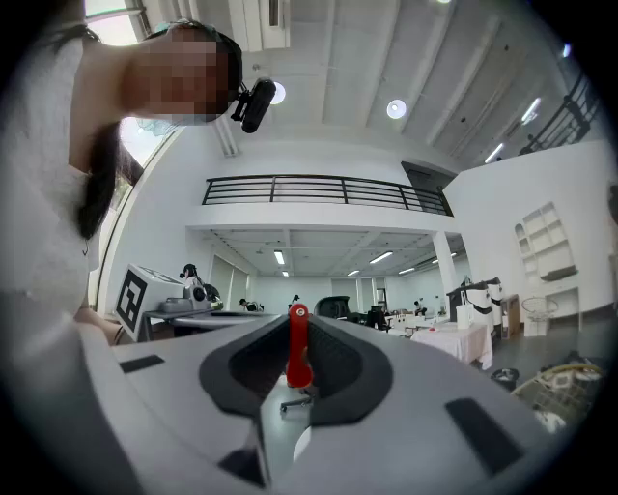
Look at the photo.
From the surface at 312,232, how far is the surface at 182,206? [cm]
255.2 cm.

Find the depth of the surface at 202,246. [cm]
278.4 cm.

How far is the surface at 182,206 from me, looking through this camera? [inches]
81.2 in.

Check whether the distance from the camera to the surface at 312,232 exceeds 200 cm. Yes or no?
Yes.

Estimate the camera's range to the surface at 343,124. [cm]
313.7 cm.

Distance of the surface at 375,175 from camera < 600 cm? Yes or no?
Yes.

